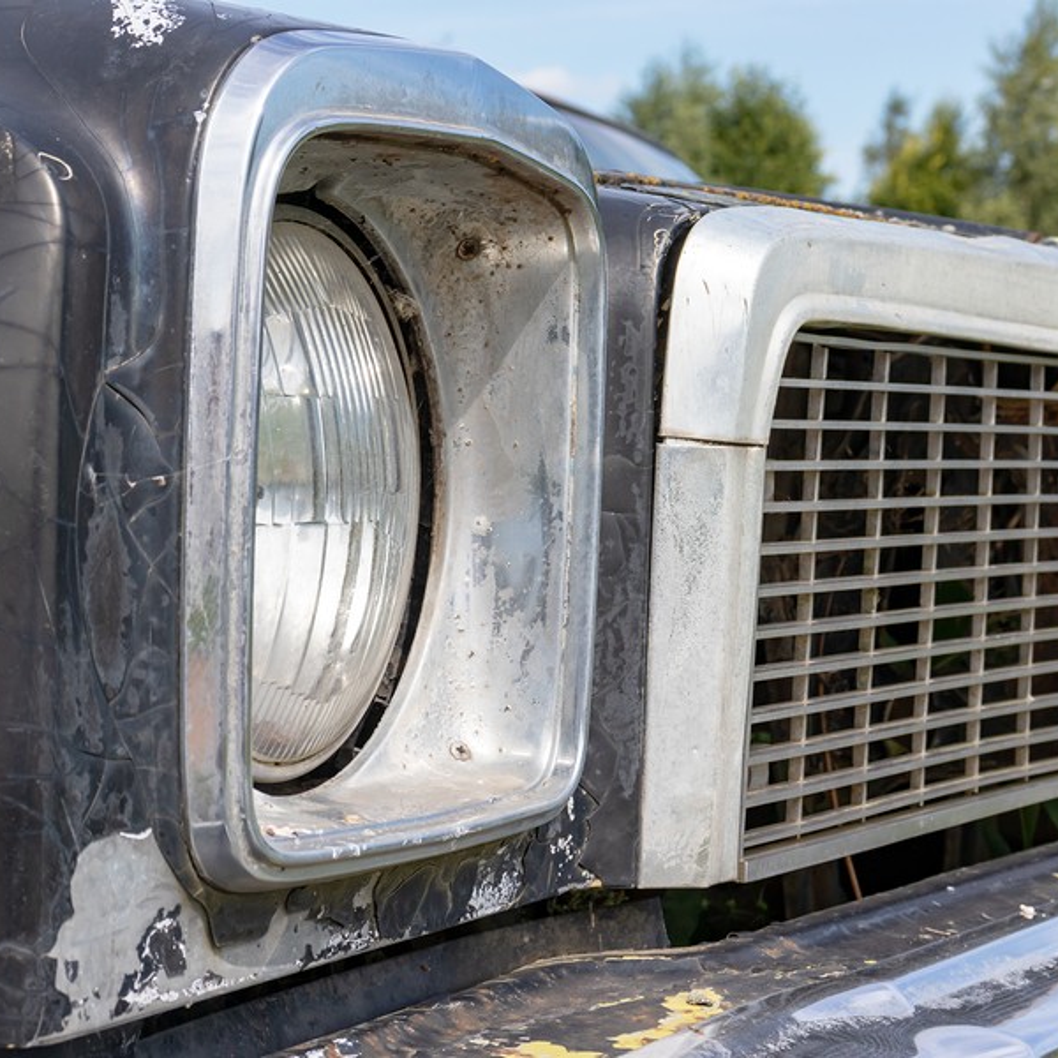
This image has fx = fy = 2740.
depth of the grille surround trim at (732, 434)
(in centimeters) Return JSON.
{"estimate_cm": 94.3}
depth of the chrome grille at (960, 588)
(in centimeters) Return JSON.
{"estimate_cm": 116.6}
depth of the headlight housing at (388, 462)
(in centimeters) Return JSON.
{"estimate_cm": 87.4}
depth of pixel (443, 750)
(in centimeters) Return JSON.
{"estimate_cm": 88.7}
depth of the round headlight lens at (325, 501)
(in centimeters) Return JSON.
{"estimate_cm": 84.6}
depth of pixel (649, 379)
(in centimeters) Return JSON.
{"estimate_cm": 93.5}
